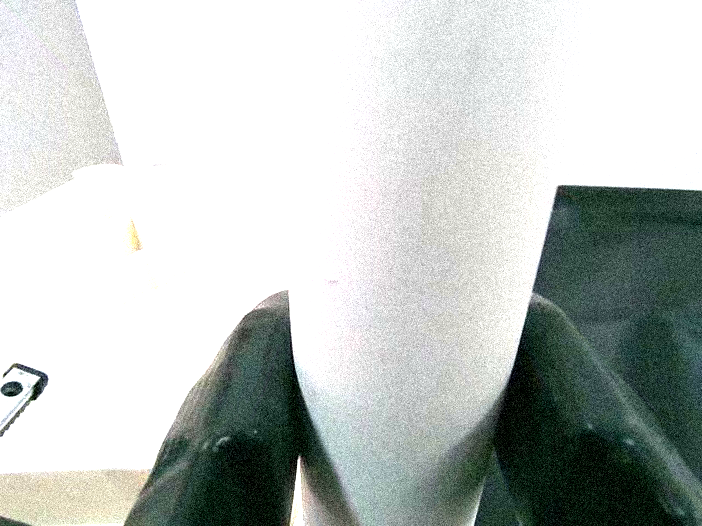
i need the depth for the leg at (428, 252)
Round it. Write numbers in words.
Five centimetres
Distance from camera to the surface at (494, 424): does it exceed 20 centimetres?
No
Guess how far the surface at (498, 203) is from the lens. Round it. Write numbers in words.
Five centimetres
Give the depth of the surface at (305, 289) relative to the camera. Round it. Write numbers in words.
Six centimetres
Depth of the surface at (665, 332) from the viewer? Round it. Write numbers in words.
Twenty-seven centimetres
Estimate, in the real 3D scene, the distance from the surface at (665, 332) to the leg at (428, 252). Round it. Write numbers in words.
Twenty-nine centimetres
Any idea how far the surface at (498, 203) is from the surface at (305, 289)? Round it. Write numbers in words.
Three centimetres
